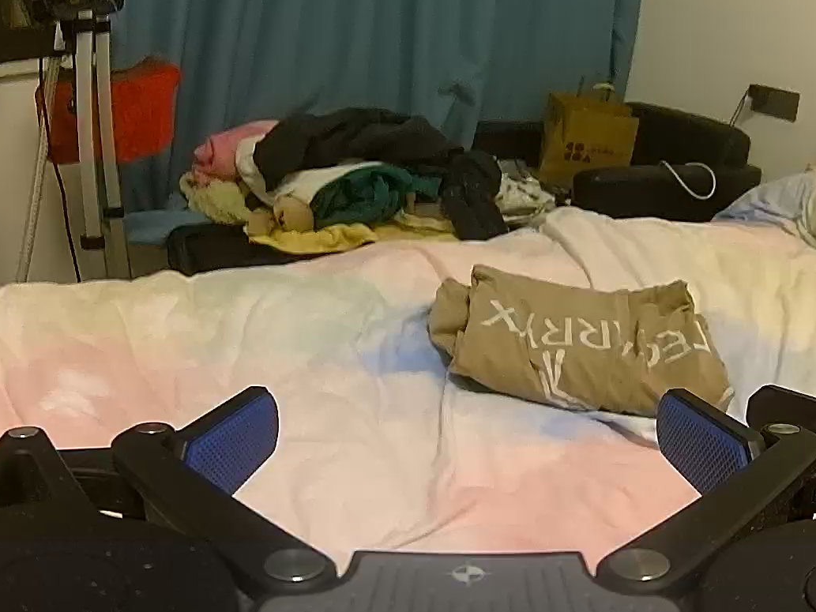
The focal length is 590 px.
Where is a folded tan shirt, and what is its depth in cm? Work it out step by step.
Position in the image: (583, 342)
Opposite edges: (430, 332), (717, 353)
Size in the image = sqrt((717 - 430)^2 + (353 - 332)^2) = 288 px
True size: about 29.5 cm
Depth = focal length * true size / size in the image = 590 * 29.5 / 288 = 60.4 cm
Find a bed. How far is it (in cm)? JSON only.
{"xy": [108, 357], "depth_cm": 48.7}
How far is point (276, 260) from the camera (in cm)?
120.2
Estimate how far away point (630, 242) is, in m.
0.88
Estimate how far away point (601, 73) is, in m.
2.10
